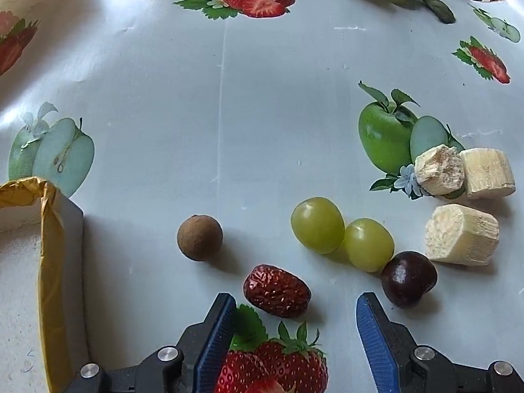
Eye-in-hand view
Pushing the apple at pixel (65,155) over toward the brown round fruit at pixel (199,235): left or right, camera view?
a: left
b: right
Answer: b
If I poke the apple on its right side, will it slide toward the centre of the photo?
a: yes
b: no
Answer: b
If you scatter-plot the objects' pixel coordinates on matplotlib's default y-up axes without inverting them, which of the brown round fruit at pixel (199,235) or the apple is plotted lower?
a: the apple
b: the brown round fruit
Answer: a
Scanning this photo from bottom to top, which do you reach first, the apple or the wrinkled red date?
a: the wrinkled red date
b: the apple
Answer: a
